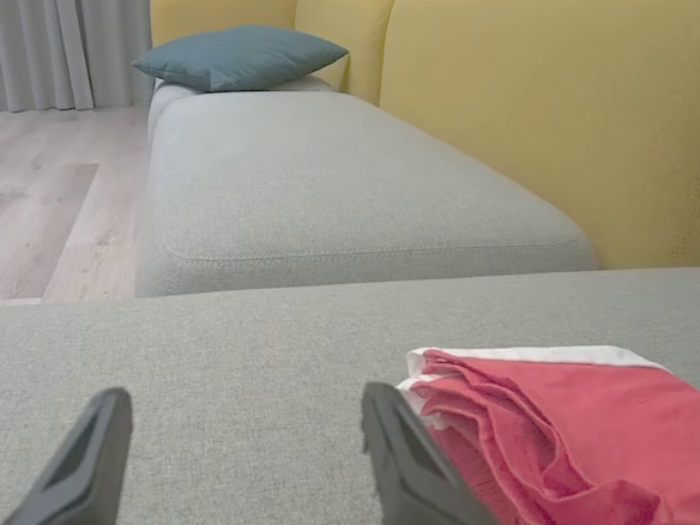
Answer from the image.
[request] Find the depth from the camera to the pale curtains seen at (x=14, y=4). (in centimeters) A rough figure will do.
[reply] 320 centimeters
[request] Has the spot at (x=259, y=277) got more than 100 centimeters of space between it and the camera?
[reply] no
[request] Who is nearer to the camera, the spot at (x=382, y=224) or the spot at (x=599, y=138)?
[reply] the spot at (x=382, y=224)
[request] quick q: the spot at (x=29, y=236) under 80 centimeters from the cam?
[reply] no
